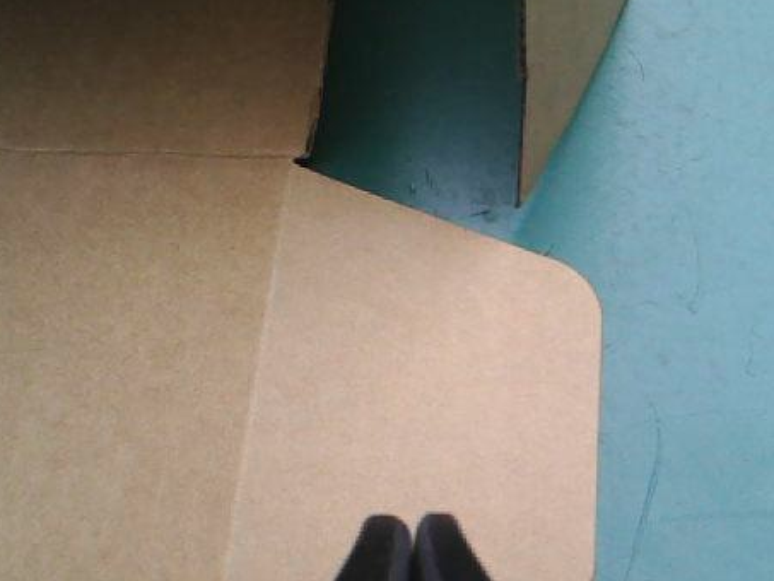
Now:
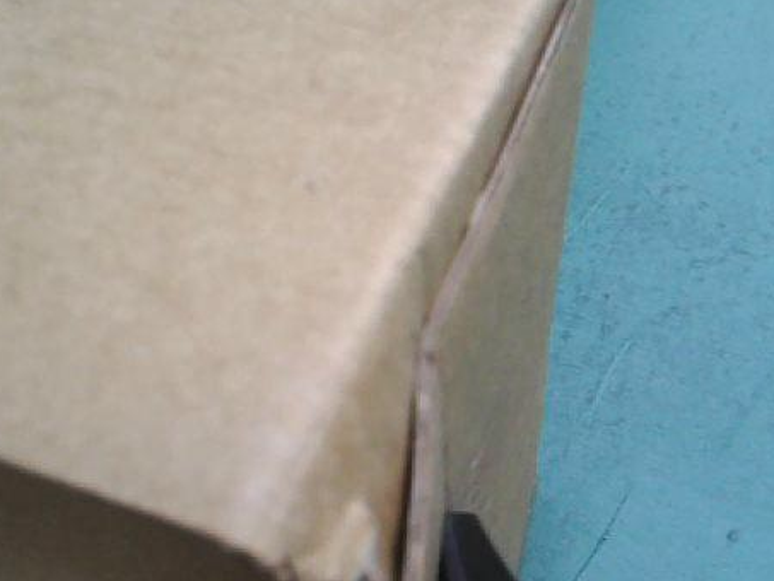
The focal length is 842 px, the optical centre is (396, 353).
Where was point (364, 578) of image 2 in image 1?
moved
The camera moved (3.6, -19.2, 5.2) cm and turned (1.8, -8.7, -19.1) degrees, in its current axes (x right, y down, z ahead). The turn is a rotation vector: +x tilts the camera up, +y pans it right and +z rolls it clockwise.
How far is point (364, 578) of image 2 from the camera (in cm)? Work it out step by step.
In image 1: it moved, so can't triangulate
Depth ≈ 8.0 cm
